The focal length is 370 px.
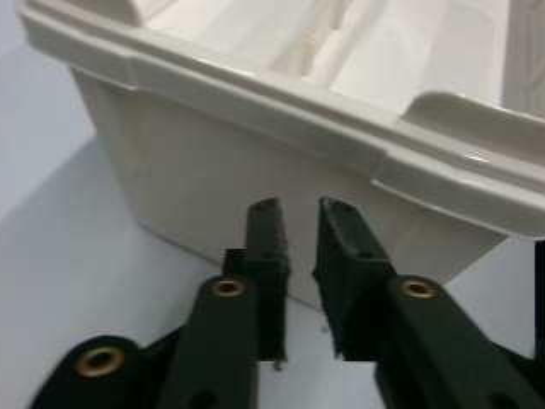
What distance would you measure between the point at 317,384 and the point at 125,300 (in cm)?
10.7

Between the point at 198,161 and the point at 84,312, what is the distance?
0.359 feet

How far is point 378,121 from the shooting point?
3.56 inches

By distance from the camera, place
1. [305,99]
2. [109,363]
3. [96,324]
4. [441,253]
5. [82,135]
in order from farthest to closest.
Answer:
[82,135] → [96,324] → [441,253] → [305,99] → [109,363]

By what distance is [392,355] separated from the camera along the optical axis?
0.070 m

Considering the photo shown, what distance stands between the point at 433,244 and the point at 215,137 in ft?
0.270

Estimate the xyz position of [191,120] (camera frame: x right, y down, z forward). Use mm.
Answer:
(-27, -28, 124)

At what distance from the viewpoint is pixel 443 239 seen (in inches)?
4.76

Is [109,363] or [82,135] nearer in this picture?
[109,363]

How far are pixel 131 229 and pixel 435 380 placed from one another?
0.197 m

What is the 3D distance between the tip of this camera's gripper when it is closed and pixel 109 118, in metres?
0.086

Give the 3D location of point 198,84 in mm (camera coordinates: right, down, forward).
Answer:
(-20, -33, 100)

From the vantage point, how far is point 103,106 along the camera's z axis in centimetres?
13.6

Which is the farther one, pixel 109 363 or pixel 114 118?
pixel 114 118

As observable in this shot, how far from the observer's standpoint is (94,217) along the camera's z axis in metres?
0.219

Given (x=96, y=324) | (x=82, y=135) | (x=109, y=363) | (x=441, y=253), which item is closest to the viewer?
(x=109, y=363)

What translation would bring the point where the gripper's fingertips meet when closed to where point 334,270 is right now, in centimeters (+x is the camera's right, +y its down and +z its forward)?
(0.6, 0.8, -2.8)

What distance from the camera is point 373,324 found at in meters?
0.077

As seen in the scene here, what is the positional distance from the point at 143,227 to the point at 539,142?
0.639ft

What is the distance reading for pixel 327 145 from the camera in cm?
9.8

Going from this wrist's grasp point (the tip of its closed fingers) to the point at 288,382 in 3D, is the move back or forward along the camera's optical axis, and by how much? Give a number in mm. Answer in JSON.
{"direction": "forward", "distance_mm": 66}

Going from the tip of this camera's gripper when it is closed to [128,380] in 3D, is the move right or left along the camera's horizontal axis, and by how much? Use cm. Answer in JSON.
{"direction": "left", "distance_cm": 2.9}

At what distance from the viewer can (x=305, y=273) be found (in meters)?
0.175

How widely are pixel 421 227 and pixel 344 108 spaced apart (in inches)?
2.07

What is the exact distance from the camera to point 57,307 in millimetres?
187

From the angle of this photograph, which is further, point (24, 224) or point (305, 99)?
point (24, 224)

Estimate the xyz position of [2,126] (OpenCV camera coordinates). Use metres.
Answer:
(-0.189, -0.054, 0.254)
